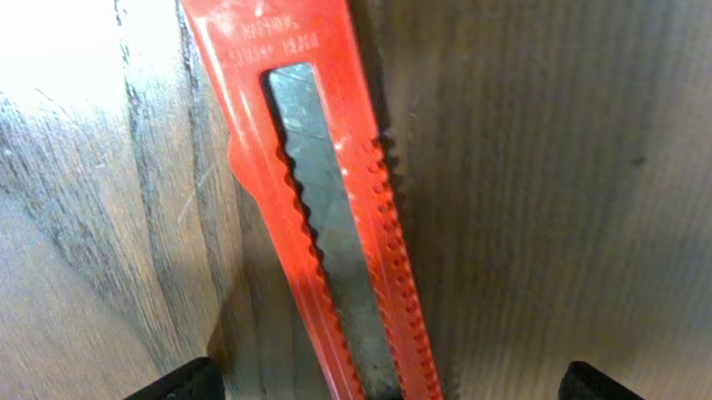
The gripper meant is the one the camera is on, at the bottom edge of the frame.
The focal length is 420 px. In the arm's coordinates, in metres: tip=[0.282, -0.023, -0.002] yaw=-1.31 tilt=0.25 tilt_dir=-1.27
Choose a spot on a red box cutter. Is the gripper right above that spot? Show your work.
Red box cutter: at (260, 37)
Where the gripper would land: (379, 369)
Error right in the image ~ -0.018 m
Error up in the image ~ 0.071 m
Image right, in the arm's axes = (cos(yaw), sin(yaw)) = (cos(-1.31), sin(-1.31)) = (0.258, -0.966)
Image up, in the arm's axes = (-sin(yaw), cos(yaw)) = (0.966, 0.258)
Move = error right * image right + error up * image up = -0.018 * (0.258, -0.966) + 0.071 * (0.966, 0.258) = (0.064, 0.036) m
New position = tip + move = (0.282, -0.023) + (0.064, 0.036) = (0.346, 0.013) m
Distance to move = sqrt(0.064**2 + 0.036**2) = 0.073 m
Lined up (within 0.02 m)? 0.073 >= 0.02, so no
